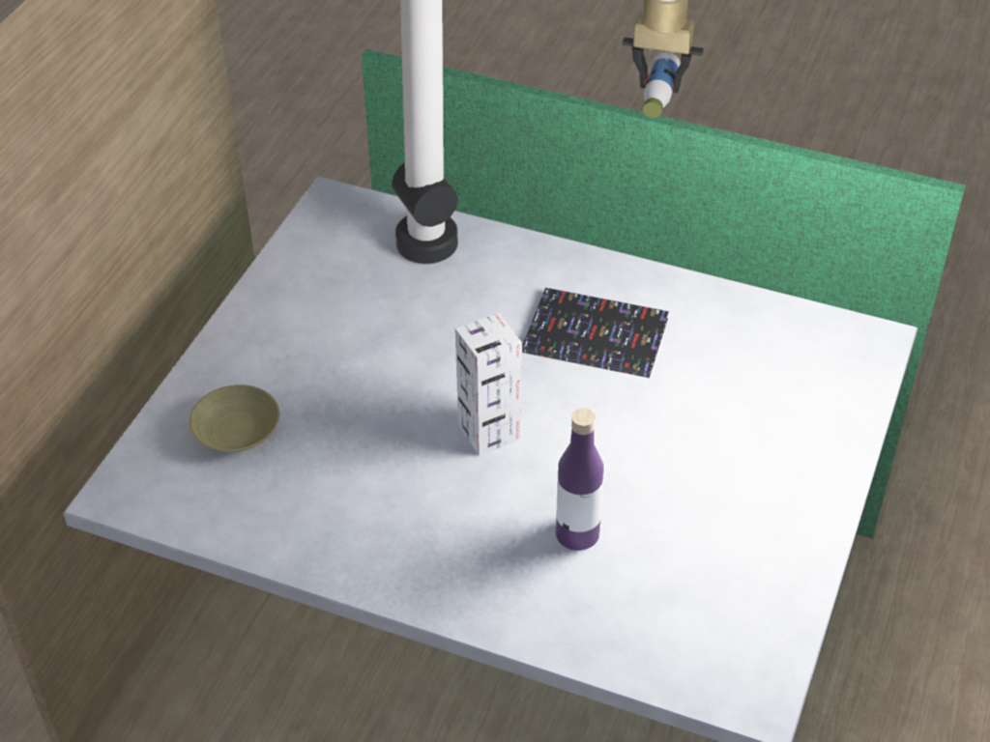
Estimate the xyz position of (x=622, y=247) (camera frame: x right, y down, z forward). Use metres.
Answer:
(0.226, -0.219, 2.832)

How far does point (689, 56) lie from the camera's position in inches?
98.59

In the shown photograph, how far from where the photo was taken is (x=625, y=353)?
2.366 metres

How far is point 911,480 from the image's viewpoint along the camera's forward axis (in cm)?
320.6

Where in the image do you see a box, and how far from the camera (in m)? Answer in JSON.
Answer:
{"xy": [488, 384], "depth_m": 2.152}

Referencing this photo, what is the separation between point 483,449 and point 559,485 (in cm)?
21.0

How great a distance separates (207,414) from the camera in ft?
7.505

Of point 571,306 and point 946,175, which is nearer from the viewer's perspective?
point 571,306

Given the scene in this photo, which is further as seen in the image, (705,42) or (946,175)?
(705,42)

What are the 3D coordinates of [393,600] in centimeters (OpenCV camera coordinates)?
(-13.1, 29.8, 207.2)

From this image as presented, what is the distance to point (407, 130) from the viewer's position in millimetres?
2380

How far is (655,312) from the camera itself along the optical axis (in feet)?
7.963

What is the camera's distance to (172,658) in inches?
114.88

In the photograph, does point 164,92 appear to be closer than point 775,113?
Yes

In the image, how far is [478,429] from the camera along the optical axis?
2.210 meters

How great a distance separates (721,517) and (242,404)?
70.4cm

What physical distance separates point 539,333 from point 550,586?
0.459 metres

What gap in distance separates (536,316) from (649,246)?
458 millimetres
